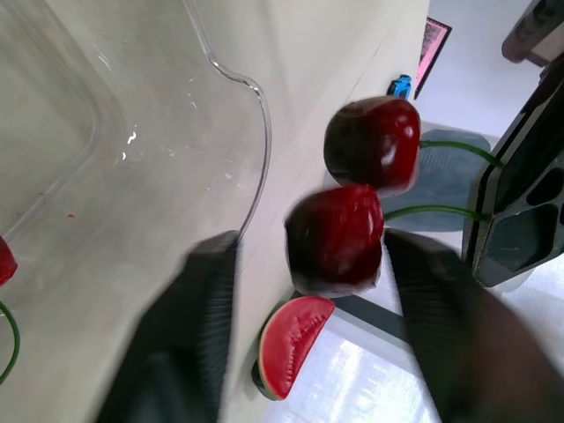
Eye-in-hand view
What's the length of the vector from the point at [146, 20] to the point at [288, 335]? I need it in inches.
Approximately 15.1in.
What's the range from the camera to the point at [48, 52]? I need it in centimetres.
Estimated at 12.7cm.
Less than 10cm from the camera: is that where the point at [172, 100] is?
No.
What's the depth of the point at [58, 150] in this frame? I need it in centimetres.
14.2cm from the camera.
